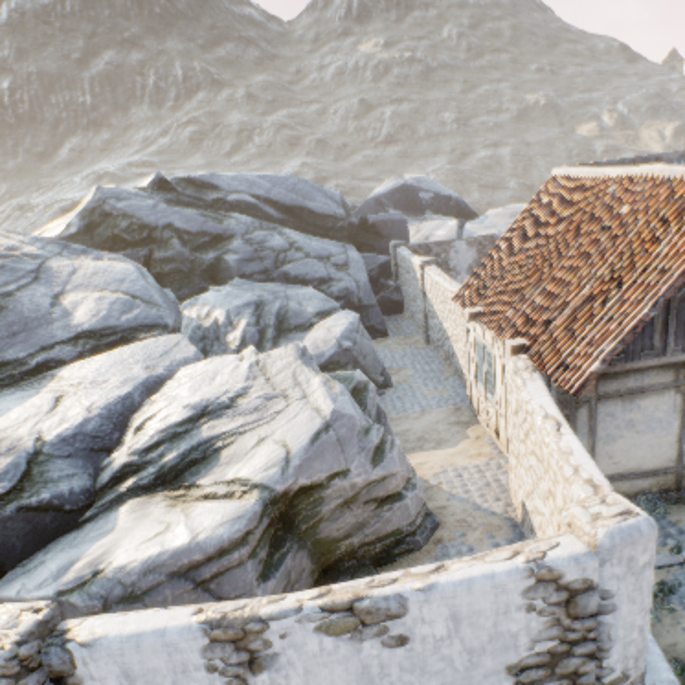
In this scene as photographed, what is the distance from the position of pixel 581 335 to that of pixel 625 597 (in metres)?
5.49

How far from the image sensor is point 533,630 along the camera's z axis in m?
5.67

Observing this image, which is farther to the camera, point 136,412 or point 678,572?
point 136,412

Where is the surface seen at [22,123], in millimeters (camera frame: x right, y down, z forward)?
(-41253, -27837, 81639)

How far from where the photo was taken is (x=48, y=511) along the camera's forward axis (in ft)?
31.1

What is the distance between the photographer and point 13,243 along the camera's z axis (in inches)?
747

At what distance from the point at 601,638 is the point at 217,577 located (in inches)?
196

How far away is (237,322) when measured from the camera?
18889 mm

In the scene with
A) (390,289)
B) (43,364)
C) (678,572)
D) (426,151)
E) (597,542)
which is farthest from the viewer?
(426,151)

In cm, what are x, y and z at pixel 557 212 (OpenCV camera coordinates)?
(516, -306, 1426)

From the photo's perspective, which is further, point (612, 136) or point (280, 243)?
point (612, 136)

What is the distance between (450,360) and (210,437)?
36.9 ft

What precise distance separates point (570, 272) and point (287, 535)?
24.9ft

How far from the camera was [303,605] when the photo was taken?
18.0ft

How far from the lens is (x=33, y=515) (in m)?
9.38

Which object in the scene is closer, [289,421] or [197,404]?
[289,421]

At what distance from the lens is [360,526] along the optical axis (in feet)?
32.5

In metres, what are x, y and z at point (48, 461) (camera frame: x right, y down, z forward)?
(-5.09, 2.11, 10.26)

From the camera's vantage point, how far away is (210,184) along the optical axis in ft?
90.4

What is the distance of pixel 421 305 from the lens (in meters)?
22.7

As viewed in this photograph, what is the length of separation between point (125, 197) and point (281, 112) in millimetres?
63875

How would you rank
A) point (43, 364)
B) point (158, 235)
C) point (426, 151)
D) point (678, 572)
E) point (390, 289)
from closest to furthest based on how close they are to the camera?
point (678, 572), point (43, 364), point (158, 235), point (390, 289), point (426, 151)

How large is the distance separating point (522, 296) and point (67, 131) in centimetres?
8419
